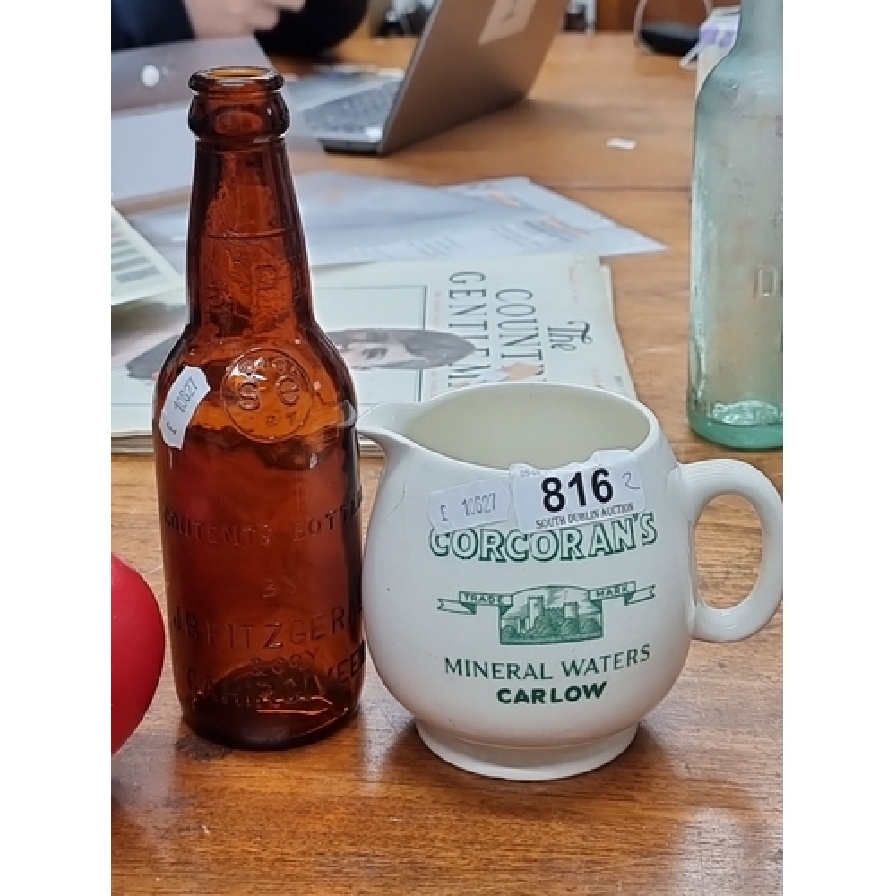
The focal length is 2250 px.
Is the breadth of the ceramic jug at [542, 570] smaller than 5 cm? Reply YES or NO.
NO.
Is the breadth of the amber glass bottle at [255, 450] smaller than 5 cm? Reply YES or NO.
NO.
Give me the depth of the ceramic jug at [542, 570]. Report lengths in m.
0.652
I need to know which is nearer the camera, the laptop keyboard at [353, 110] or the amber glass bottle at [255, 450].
amber glass bottle
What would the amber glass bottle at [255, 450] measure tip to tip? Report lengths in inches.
8.3
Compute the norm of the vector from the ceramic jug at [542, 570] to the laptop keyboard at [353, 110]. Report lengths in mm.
1012
